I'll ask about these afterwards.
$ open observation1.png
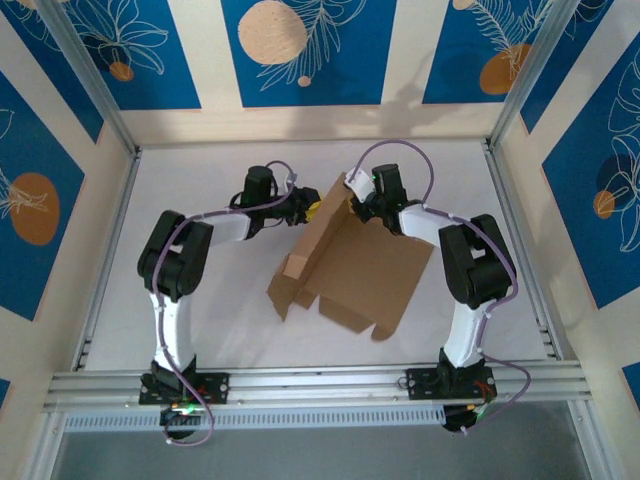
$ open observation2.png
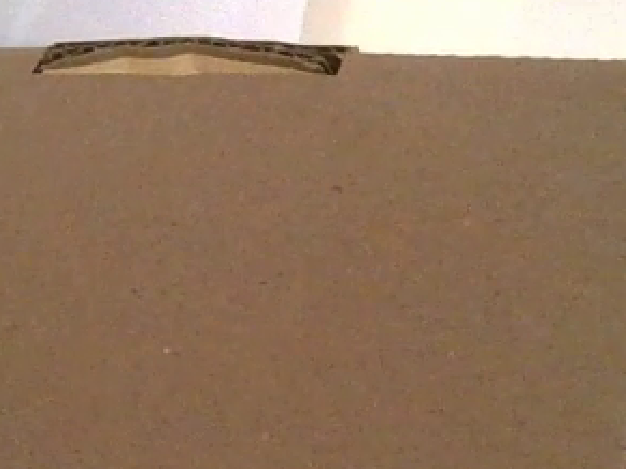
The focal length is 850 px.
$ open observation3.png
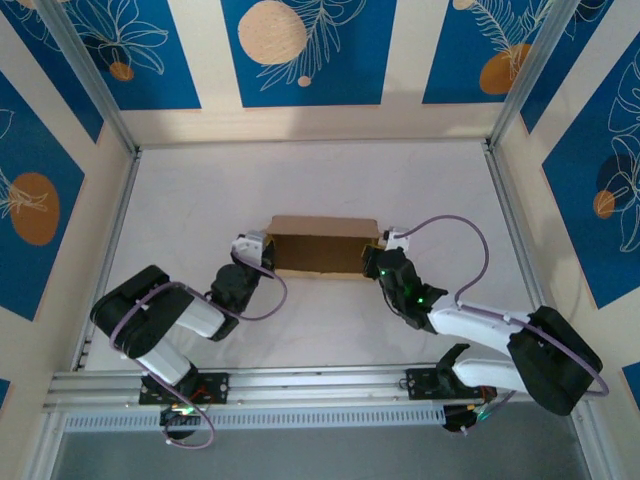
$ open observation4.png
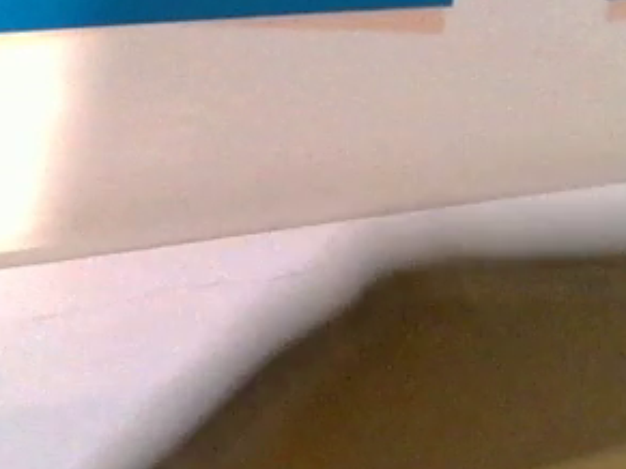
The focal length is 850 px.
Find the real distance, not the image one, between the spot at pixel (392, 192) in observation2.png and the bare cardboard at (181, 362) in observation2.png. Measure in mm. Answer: Just about 44 mm.
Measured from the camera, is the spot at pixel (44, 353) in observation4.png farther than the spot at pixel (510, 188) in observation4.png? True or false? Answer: false
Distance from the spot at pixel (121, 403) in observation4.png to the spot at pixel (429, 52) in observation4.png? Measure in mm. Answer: They're about 347 mm apart.
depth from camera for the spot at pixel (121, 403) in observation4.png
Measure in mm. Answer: Depth: 361 mm.
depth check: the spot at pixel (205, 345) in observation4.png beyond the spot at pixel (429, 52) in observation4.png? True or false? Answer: false
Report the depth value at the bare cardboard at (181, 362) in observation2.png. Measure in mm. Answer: Around 132 mm.
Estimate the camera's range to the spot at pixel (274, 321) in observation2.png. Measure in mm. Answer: 133 mm or so.
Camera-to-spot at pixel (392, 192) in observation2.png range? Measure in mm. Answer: It's roughly 142 mm from the lens.
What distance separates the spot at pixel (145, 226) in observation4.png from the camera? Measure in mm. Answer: The camera is 552 mm from the spot at pixel (145, 226) in observation4.png.
